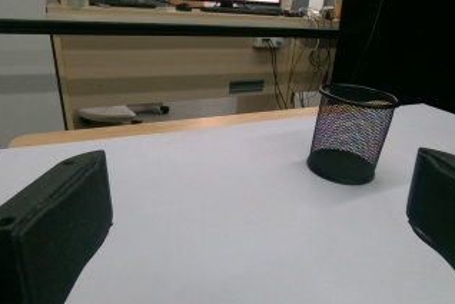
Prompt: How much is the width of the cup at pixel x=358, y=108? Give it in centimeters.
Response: 7.6 centimeters.

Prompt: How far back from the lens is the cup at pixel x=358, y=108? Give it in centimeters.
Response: 32.4 centimeters.

